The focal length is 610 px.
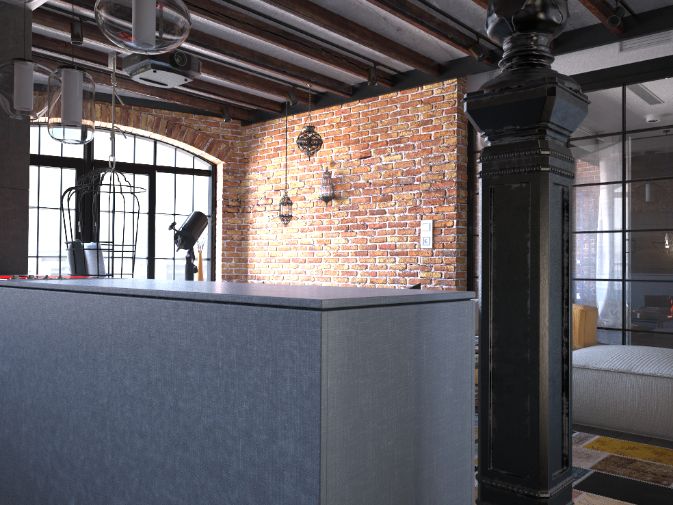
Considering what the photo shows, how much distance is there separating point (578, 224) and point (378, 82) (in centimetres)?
219

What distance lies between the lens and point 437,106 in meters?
5.49

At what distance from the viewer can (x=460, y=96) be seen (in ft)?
17.7

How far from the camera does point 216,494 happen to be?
4.54 feet

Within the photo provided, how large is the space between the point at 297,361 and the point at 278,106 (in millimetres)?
5872

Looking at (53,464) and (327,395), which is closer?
(327,395)

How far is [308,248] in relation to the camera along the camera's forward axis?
6536 millimetres

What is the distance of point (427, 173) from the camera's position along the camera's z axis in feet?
18.2

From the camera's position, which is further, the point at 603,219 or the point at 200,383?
the point at 603,219

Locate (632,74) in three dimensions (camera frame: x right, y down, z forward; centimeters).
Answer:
(223, -134, 455)

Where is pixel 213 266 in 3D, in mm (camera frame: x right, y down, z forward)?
(-1481, 169, 7327)

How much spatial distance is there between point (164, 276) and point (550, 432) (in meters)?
43.9

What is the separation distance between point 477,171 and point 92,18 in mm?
3363

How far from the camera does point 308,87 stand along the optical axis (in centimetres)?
623

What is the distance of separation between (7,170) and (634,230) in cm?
427

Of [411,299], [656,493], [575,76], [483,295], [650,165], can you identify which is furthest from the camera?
[575,76]

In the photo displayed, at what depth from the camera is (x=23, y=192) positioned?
3.59m

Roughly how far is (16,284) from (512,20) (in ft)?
6.12

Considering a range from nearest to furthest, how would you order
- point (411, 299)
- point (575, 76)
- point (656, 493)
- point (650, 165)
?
point (411, 299) → point (656, 493) → point (650, 165) → point (575, 76)

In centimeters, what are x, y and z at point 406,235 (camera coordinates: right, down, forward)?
(66, -16, 569)

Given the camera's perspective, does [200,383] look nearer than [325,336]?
No

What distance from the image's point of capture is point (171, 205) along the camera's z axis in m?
43.5

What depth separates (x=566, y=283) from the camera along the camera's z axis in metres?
1.26
